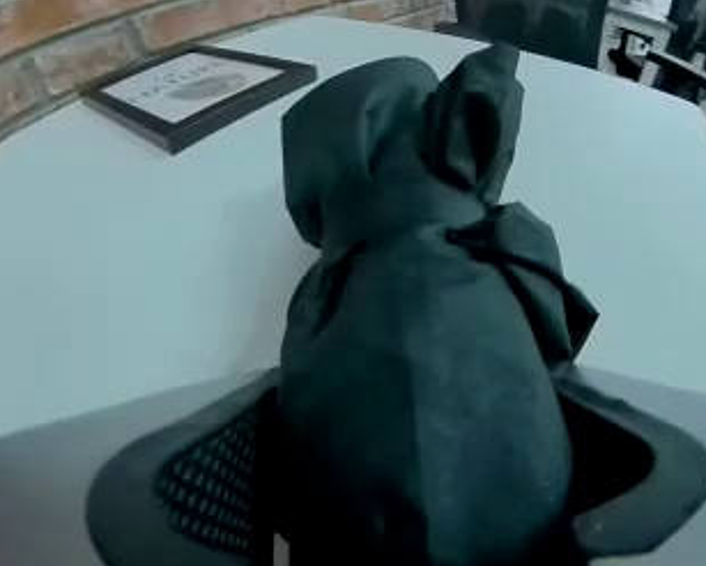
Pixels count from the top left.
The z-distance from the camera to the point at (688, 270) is 13 centimetres.
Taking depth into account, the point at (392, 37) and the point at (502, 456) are 46 centimetres apart.
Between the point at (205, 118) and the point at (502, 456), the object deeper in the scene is the point at (205, 118).
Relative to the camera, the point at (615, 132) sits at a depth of 21 centimetres.
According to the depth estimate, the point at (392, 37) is 37 centimetres from the camera.
